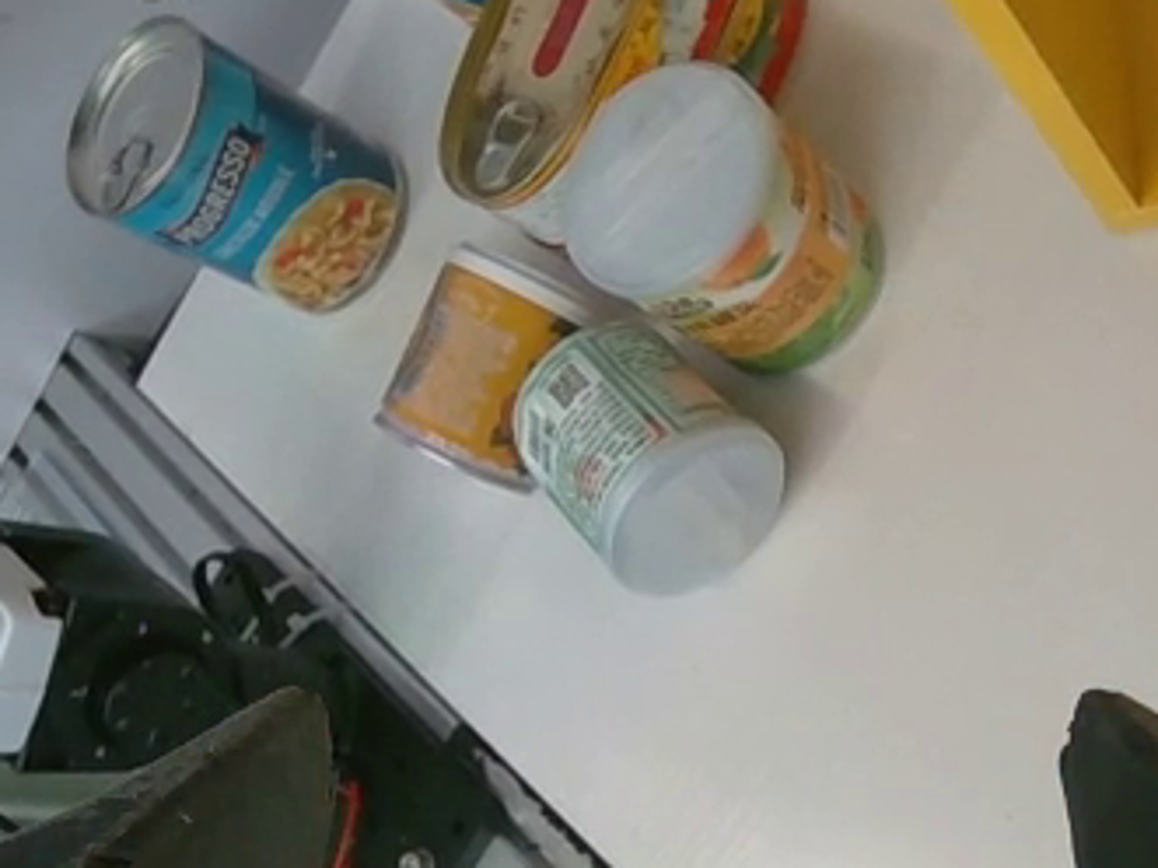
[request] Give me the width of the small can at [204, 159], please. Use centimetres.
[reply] 7.9 cm
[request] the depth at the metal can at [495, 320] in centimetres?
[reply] 47.9 cm
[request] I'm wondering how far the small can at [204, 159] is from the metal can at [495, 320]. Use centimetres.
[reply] 15.2 cm
